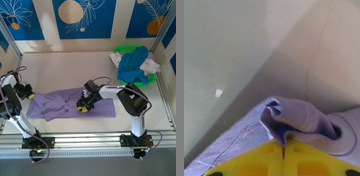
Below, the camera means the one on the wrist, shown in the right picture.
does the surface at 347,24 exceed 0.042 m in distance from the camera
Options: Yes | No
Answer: Yes
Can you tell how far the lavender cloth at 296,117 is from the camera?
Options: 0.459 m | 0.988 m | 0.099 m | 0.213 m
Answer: 0.099 m
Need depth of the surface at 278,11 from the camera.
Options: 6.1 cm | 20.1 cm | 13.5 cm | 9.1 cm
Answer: 9.1 cm
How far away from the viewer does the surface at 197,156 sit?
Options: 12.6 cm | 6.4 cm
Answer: 12.6 cm
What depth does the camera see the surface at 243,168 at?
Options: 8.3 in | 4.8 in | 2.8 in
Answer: 2.8 in
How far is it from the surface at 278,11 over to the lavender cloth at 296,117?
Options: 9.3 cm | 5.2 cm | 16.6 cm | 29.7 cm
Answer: 5.2 cm
